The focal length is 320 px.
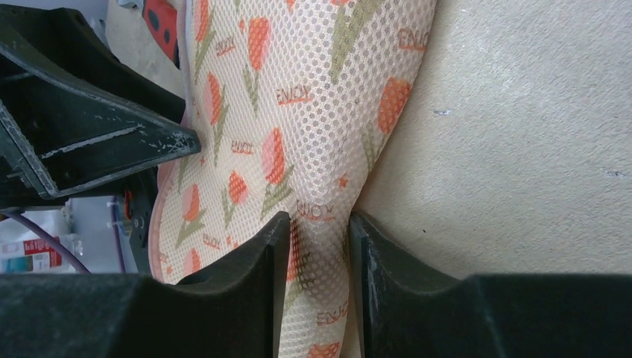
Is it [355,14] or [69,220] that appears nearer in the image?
[355,14]

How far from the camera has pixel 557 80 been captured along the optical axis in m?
0.097

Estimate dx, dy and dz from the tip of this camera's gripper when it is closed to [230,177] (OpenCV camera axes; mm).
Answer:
(-50, -19, 33)

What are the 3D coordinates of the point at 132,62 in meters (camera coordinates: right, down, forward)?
(-0.238, -0.153, 0.402)

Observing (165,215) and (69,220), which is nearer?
(165,215)

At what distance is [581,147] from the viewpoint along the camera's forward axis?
0.306 ft

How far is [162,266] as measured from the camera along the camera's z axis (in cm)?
24.0

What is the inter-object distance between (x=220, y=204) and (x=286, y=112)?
86 mm

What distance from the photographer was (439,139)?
124 mm

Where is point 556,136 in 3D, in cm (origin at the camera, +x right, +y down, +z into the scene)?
(7.2, -1.5, 9.8)

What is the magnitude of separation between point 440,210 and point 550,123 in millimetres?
46

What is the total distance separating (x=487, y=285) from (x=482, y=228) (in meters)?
0.090

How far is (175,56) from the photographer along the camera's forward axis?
10.49 inches

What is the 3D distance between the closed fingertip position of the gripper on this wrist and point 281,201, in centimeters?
1.9

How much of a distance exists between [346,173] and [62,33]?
0.224 metres

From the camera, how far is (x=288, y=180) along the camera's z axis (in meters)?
0.142

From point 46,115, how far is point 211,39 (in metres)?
0.096

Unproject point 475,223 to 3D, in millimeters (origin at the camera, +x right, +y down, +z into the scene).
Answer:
(55, 14, 116)

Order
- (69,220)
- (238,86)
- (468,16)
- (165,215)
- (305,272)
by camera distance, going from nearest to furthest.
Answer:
(468,16), (305,272), (238,86), (165,215), (69,220)

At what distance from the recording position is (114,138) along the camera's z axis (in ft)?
0.596

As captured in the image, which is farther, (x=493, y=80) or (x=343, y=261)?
(x=343, y=261)

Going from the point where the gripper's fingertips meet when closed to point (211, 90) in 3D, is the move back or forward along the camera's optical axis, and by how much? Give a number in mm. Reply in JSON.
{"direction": "forward", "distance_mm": 36}

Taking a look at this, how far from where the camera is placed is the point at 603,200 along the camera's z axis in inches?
3.57

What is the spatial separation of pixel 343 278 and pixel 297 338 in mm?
35

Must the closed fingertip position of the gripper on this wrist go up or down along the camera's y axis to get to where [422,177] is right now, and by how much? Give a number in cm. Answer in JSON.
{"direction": "up", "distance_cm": 1.8}

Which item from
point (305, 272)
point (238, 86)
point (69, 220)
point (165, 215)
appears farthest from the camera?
point (69, 220)

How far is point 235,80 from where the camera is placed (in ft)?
0.546
